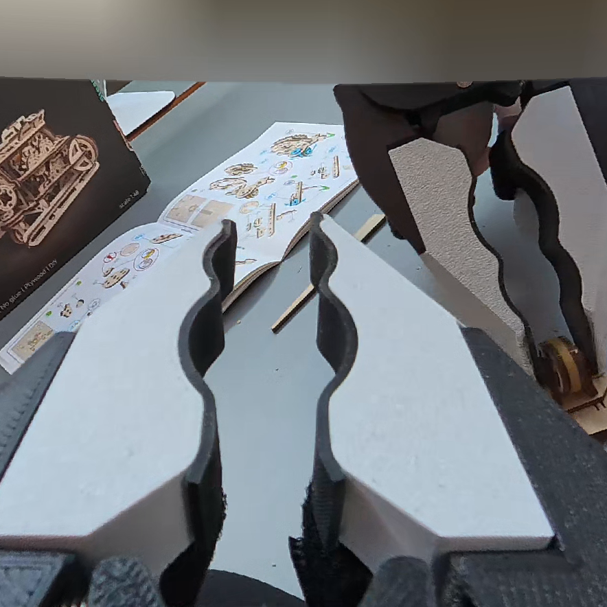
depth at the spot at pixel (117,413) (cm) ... 7.9
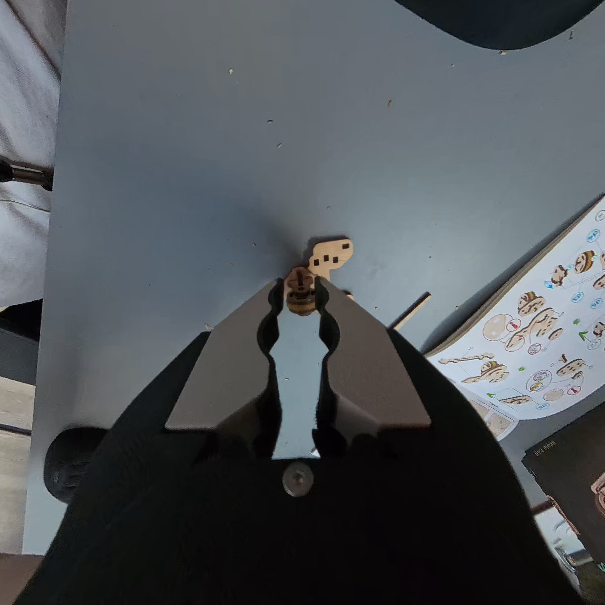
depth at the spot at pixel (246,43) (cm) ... 11.5
